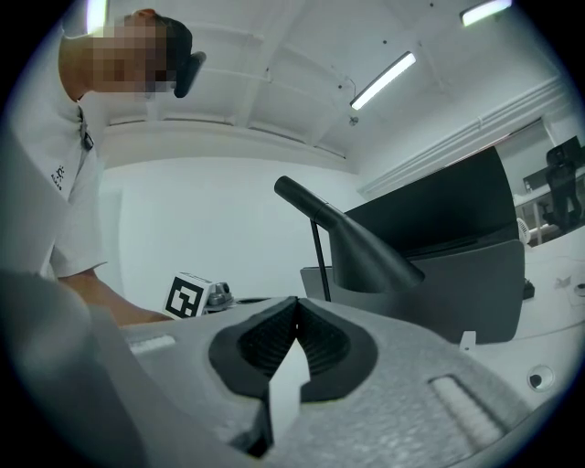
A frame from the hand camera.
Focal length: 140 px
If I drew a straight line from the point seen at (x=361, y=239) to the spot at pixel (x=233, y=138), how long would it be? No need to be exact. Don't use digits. two hundred sixty-eight centimetres
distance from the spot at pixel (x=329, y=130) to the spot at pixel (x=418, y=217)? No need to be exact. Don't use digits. three hundred seventeen centimetres
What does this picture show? A fisheye view past a dark gripper in a white-walled room shows a dark object with a funnel-like base and a tube, a large dark panel-like object behind it, and a person in a white shirt on the left.
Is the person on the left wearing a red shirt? No, it's white.
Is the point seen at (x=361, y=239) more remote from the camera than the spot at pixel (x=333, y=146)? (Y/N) N
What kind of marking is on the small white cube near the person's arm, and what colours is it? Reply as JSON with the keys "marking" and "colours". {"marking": "square fiducial-style code", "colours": ["black", "white"]}
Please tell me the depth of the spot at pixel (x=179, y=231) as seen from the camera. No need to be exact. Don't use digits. one hundred nineteen centimetres
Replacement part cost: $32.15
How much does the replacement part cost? The replacement part costs $32.15.
